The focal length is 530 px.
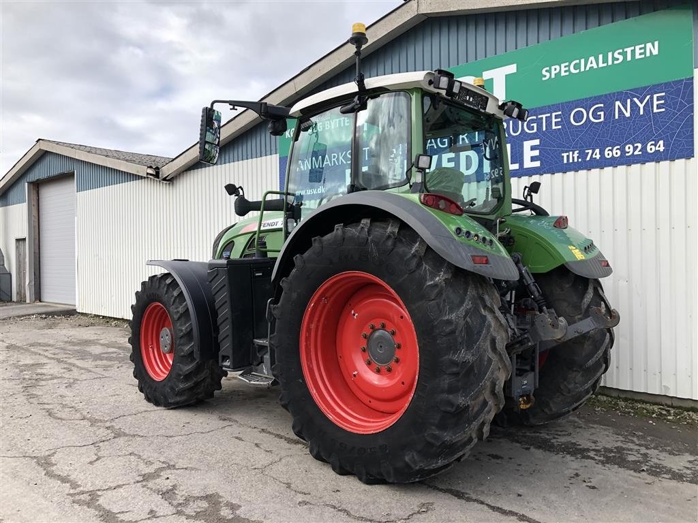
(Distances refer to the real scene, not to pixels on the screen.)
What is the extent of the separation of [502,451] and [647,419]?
1.92 m

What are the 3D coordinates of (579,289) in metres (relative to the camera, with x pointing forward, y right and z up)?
(3.94, 1.73, -0.21)

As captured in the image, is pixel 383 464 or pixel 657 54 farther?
pixel 657 54

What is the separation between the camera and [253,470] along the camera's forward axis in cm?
354

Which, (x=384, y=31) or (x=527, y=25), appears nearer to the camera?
(x=527, y=25)

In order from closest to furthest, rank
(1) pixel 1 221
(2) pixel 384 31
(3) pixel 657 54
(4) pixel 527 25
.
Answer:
(3) pixel 657 54 < (4) pixel 527 25 < (2) pixel 384 31 < (1) pixel 1 221

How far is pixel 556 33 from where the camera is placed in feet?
19.0

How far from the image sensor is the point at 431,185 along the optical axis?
3.63 meters

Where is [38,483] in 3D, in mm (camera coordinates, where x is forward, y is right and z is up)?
(3381, -1996, -1427)

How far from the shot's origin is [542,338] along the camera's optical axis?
3.24m

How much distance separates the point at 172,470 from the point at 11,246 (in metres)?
18.6

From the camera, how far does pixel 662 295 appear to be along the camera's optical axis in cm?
516

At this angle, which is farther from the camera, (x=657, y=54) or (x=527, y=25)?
(x=527, y=25)

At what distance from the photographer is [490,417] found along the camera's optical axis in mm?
2838

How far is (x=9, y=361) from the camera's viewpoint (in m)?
7.62

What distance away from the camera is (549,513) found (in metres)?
2.93

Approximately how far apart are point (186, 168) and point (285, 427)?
785 cm

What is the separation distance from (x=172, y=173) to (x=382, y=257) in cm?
912

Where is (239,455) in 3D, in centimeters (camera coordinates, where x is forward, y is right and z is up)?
(381, -79, -141)

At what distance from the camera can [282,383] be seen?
3.58 meters

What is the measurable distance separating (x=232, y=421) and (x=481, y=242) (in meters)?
2.89

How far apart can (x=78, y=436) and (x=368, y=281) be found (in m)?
2.81

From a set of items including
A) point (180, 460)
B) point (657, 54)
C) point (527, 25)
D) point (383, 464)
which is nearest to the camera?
point (383, 464)
